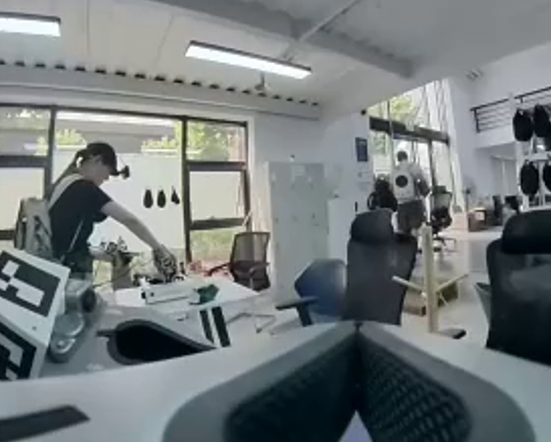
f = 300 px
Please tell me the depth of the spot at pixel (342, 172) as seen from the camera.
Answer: around 5.05 metres
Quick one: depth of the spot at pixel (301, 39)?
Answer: around 2.37 metres
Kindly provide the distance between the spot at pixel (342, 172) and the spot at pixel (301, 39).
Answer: around 2.94 metres
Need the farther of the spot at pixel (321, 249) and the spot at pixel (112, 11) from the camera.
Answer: the spot at pixel (321, 249)
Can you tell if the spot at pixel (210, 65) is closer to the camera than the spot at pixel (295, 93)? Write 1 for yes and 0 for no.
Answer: 1
